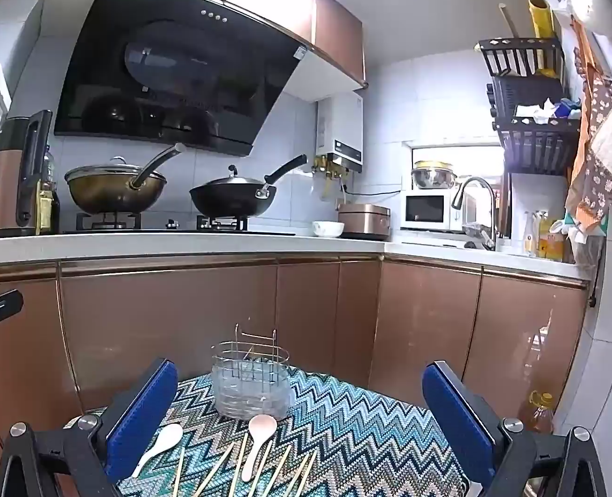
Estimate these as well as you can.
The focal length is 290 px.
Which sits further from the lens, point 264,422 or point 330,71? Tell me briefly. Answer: Point 330,71 is farther.
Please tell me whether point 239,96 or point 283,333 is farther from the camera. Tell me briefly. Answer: That would be point 239,96.
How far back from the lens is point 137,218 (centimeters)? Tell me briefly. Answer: It's about 79.0 centimetres away.
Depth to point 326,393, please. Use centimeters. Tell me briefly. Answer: Estimated at 58.4 centimetres.
